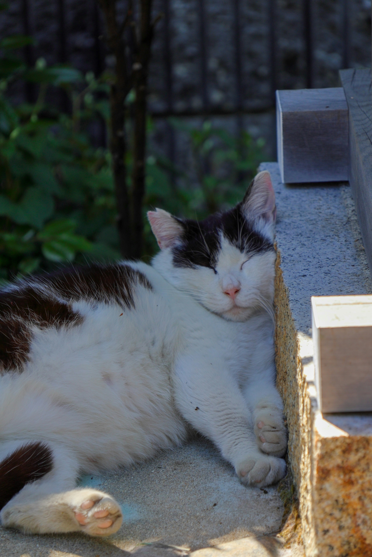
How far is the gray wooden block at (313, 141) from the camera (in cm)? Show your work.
Edges: (314, 88), (313, 182)
Real size ≈ 10.8 cm
Size in pixels = √((314 - 313)² + (182 - 88)²) = 94 px
Focal length ≈ 3130 px
Depth = focal length × real size / size in pixels = 3130 × 10.8 / 94 = 359.6 cm
